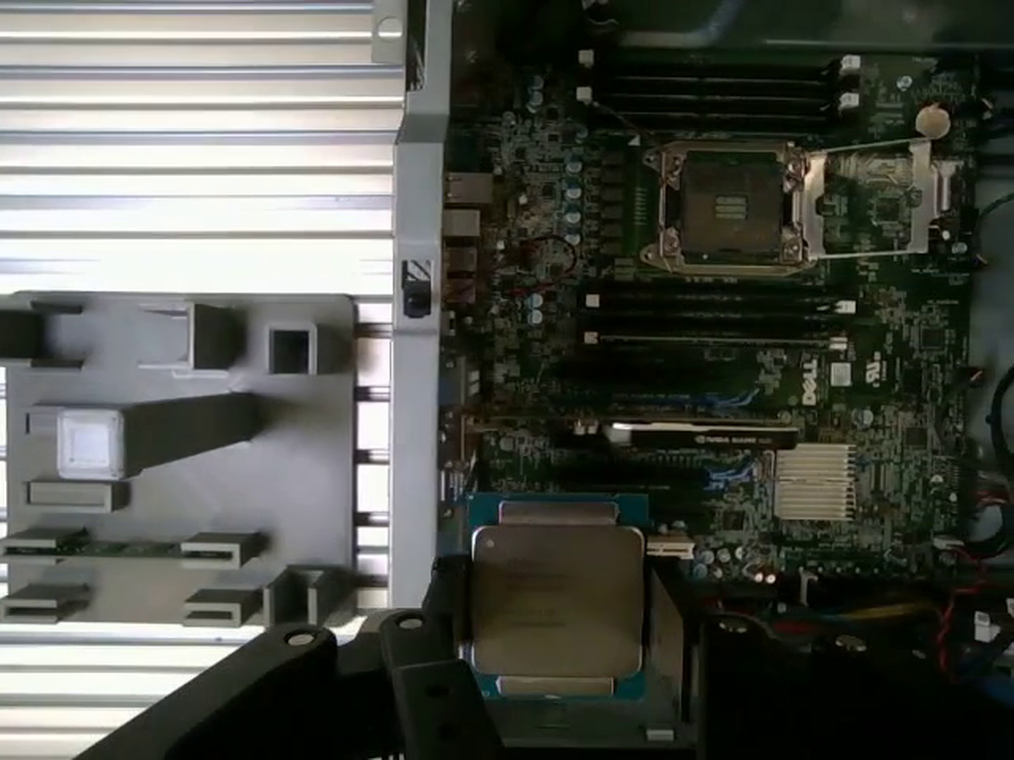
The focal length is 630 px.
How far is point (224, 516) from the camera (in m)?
0.388
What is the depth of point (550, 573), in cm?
15.6
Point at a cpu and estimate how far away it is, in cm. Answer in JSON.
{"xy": [555, 599], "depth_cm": 15.6}
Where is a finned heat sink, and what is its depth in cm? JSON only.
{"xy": [818, 480], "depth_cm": 36.2}
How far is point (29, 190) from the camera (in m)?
0.388
